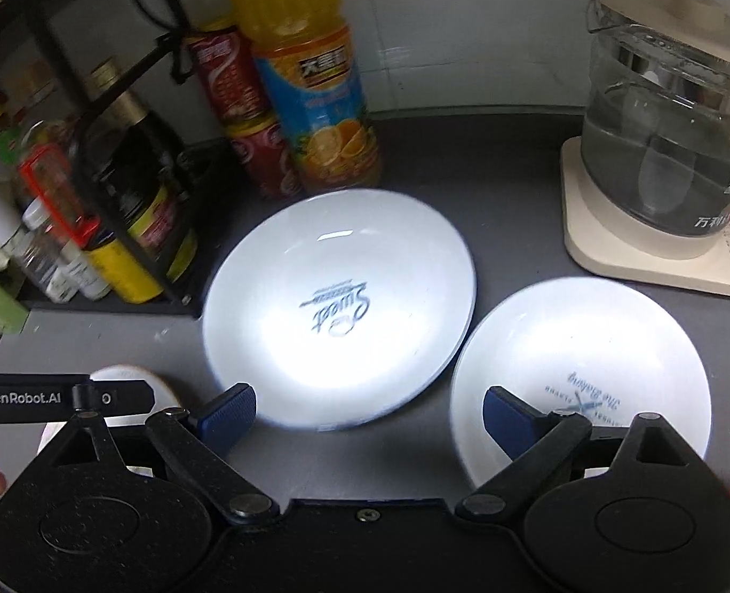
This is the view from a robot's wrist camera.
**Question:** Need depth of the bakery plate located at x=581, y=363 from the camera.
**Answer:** The bakery plate located at x=581, y=363 lies at roughly 23.3 cm from the camera.

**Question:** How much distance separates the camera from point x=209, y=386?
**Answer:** The camera sees point x=209, y=386 at a depth of 29.5 cm.

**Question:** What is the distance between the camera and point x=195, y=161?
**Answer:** The estimated depth of point x=195, y=161 from the camera is 37.4 cm.

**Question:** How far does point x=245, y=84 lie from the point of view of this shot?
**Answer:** The distance from the camera to point x=245, y=84 is 30.1 cm.

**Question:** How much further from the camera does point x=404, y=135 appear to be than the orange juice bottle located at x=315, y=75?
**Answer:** Compared with the orange juice bottle located at x=315, y=75, point x=404, y=135 is farther from the lens by 12.1 cm.

